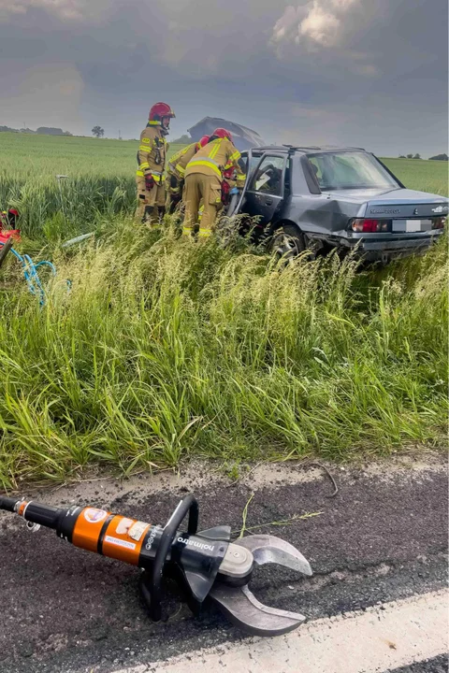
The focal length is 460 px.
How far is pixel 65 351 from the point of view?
2.94 m

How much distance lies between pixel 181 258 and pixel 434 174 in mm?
10660

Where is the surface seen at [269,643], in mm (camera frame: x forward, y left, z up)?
(1583, -157, -1062)

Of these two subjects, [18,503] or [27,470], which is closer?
[18,503]

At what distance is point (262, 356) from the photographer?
3326mm

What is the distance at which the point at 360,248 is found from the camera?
4562 millimetres

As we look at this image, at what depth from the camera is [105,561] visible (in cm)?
185

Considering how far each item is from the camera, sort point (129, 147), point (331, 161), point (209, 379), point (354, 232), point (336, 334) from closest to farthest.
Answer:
1. point (209, 379)
2. point (336, 334)
3. point (354, 232)
4. point (331, 161)
5. point (129, 147)

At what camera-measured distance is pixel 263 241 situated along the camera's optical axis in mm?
5109

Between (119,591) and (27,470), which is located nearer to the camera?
(119,591)

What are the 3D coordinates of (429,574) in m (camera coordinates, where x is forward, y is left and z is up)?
(1.91, -0.86, -0.99)

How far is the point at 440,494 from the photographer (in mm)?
2400

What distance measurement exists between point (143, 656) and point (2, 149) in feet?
21.2

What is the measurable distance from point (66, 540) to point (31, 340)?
1.59m

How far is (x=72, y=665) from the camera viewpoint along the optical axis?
1477 millimetres

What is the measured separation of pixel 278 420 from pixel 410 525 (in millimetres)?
912

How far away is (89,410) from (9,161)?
16.9 feet

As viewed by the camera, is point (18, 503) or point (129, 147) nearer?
point (18, 503)

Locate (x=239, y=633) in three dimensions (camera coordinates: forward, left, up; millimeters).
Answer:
(1605, -54, -1041)

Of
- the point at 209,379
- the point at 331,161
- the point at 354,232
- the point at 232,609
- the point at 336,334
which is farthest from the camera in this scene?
the point at 331,161

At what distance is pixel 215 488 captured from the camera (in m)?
2.30

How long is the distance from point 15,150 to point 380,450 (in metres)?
6.20

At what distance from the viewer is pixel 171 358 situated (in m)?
3.09
